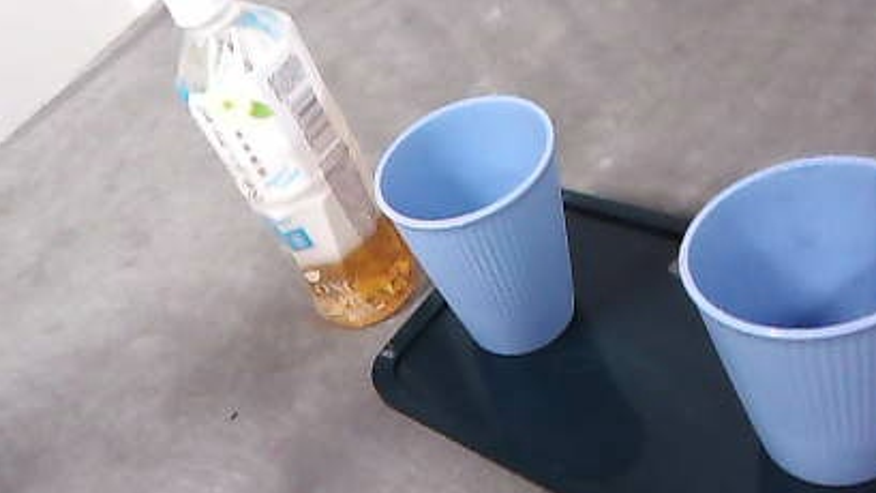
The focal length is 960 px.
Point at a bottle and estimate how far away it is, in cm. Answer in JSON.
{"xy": [251, 86], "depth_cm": 45.3}
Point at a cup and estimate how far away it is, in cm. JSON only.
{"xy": [812, 269], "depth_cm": 37.5}
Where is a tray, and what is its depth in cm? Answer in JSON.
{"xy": [622, 419], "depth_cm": 43.8}
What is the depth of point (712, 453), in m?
0.409
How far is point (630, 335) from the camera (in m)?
0.464
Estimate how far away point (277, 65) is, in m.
0.454
